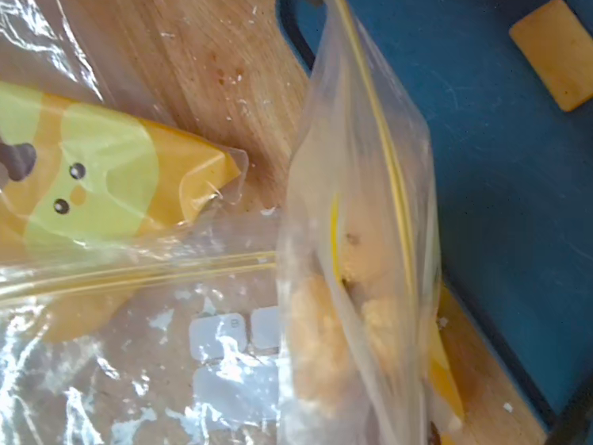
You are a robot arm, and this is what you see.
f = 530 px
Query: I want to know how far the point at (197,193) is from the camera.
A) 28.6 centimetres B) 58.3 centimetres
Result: A) 28.6 centimetres
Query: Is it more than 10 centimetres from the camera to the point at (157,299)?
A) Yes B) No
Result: A) Yes
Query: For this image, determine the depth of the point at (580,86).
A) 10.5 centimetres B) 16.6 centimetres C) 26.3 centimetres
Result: C) 26.3 centimetres
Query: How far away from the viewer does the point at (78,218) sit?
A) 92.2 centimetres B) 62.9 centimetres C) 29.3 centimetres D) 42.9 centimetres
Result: C) 29.3 centimetres
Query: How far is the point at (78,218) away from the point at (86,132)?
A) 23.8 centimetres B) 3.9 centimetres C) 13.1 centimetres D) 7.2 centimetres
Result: B) 3.9 centimetres
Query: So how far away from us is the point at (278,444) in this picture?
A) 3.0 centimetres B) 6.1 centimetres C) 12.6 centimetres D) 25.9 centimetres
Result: D) 25.9 centimetres
